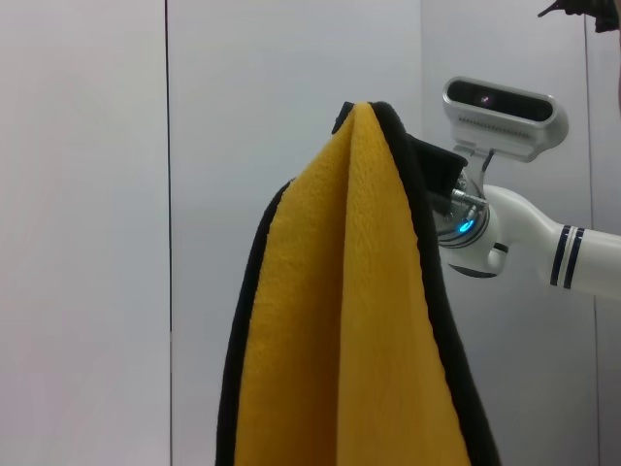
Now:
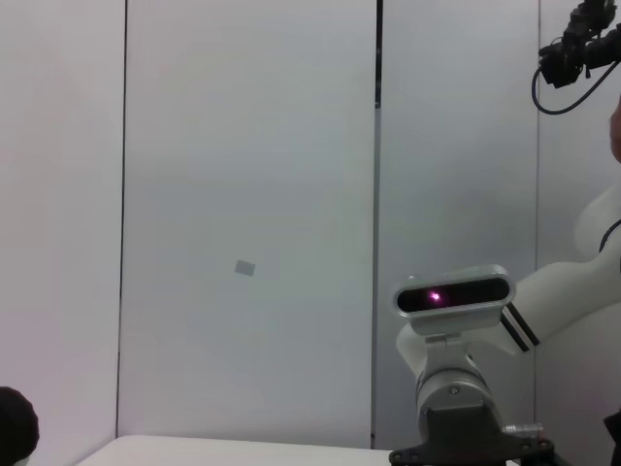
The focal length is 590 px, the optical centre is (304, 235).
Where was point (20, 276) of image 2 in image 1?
[74, 335]
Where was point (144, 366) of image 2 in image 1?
[196, 413]
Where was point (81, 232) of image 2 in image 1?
[131, 282]
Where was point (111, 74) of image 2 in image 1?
[154, 119]
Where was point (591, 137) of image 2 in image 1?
out of view
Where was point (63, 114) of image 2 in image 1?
[110, 165]
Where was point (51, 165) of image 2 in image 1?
[100, 218]
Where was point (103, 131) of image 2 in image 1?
[149, 177]
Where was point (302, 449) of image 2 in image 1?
out of view
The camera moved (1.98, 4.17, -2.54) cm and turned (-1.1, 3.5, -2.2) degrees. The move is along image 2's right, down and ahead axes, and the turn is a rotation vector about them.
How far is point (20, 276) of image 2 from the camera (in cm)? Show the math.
In image 1: (74, 335)
Lens distortion: small
Without the rotation = (74, 335) rotated by (1.1, -3.5, 2.2) degrees = (29, 316)
Disparity in y = 316 - 276 = 40 px
Pixels from centre = 316 - 235 = 81 px
Depth = (focal length * move down - pixels from centre * move ahead) / disparity = (590 * 4.17 - 81 * (-2.54)) / 40 = (2460.3 - (-205.74)) / 40 = 2666.04 / 40 = 66.7 cm
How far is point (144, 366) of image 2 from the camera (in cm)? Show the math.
In image 1: (196, 413)
Lens distortion: small
Without the rotation = (196, 413) rotated by (1.1, -3.5, 2.2) degrees = (152, 398)
Disparity in y = 398 - 366 = 32 px
Pixels from centre = 398 - 235 = 163 px
Depth = (focal length * move down - pixels from centre * move ahead) / disparity = (590 * 4.17 - 163 * (-2.54)) / 32 = (2460.3 - (-414.02)) / 32 = 2874.32 / 32 = 89.8 cm
